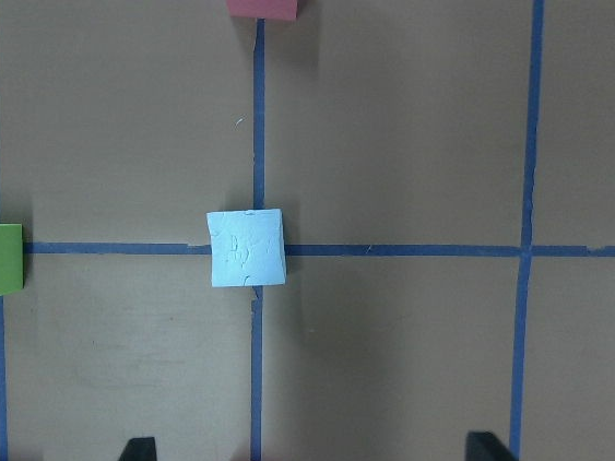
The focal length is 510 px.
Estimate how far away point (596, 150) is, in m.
0.444
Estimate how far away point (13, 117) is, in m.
0.452
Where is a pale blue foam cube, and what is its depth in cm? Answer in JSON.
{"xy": [247, 237], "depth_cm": 39.7}
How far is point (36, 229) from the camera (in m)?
0.460
